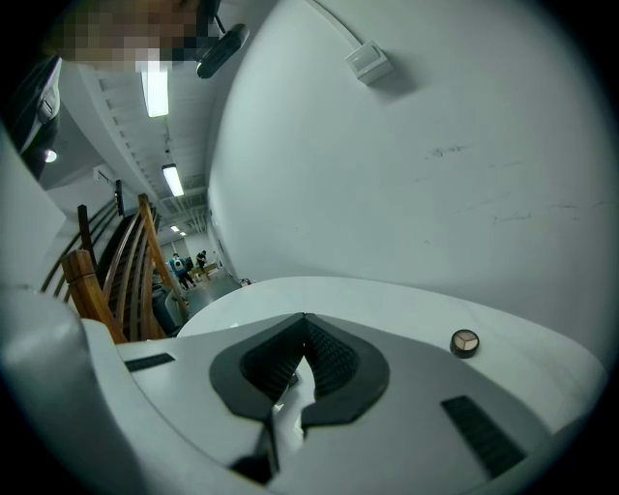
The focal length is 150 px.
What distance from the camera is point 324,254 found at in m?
0.60

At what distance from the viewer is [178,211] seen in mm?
3112

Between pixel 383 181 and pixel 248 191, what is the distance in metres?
0.94

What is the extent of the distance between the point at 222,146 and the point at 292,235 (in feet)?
4.18

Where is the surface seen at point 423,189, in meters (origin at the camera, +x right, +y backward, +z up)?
(0.261, -0.268, 0.122)

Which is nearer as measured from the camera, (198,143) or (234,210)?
(234,210)

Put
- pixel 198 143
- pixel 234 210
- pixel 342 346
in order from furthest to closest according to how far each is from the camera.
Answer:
pixel 198 143
pixel 234 210
pixel 342 346

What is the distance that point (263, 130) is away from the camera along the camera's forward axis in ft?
2.05

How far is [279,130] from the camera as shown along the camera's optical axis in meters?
0.54

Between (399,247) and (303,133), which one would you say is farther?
(303,133)

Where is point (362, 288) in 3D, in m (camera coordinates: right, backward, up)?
(0.173, -0.433, -0.144)

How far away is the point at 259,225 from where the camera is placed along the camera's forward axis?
3.318 feet

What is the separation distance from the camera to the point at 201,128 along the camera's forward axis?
1376 mm

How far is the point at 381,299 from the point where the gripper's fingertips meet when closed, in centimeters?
33.7

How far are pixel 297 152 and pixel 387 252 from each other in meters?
0.48

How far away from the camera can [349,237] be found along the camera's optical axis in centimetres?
47.4

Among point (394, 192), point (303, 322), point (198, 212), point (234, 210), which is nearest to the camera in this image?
point (303, 322)

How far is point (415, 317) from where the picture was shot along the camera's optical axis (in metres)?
0.25

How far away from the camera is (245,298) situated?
0.61 m

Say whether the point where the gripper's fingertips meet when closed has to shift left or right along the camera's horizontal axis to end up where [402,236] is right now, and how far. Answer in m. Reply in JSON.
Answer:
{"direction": "right", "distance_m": 0.255}

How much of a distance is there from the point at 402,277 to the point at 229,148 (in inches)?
58.21

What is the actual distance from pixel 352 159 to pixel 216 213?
276.8 centimetres

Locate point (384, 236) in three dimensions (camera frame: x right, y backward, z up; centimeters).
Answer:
(21.5, -38.0, 1.8)

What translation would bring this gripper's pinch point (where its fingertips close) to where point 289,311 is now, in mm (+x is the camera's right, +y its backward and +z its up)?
(-48, -325, -163)

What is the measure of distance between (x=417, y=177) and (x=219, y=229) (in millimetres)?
3100

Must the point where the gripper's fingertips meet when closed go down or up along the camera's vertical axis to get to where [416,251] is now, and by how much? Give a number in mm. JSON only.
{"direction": "up", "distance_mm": 30}
